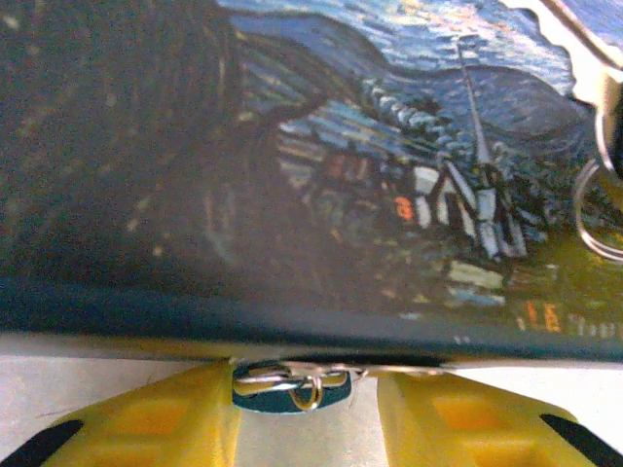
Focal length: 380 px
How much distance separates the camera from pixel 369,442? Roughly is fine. 109 mm
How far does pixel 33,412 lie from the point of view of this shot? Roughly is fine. 79 mm
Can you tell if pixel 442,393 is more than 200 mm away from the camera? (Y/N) N
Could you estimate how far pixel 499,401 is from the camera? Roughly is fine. 68 mm
